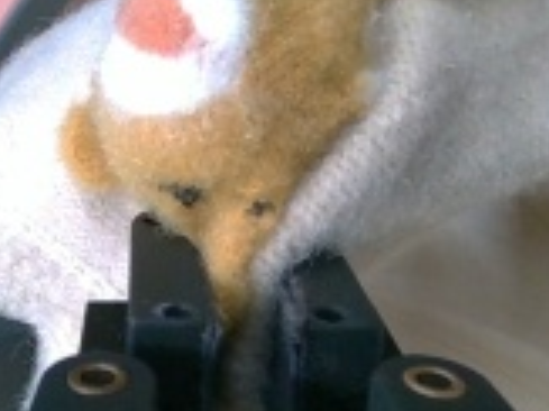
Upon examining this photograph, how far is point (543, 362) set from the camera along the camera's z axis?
20.2 cm

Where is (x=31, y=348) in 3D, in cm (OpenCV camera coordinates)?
(-3.7, 2.2, 10.8)

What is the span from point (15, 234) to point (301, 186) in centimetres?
4.5

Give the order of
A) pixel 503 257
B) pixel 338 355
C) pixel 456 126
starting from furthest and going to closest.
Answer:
pixel 503 257
pixel 456 126
pixel 338 355

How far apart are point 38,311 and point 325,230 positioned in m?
0.048

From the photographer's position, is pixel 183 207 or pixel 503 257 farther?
pixel 503 257

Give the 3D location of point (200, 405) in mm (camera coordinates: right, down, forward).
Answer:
(-8, 22, 79)

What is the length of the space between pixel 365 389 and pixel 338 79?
0.039 m

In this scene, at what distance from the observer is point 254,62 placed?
0.093 metres

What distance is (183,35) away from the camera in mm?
92

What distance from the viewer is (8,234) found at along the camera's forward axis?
0.357ft

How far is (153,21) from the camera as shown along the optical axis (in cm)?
9.3

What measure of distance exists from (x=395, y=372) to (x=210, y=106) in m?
0.039

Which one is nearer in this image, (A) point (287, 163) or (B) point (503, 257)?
(A) point (287, 163)

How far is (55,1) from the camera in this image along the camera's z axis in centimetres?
22.9

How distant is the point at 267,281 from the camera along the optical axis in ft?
0.311

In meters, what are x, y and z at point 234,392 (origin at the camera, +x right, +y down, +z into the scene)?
(-0.006, 0.024, 0.096)

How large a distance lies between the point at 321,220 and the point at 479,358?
5.11 inches

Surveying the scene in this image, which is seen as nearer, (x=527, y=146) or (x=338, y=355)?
(x=338, y=355)

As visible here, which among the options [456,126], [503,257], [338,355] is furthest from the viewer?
[503,257]

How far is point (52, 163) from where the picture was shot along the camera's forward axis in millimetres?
110

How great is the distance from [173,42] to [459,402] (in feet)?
0.175

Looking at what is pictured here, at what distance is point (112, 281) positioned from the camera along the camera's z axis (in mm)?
110
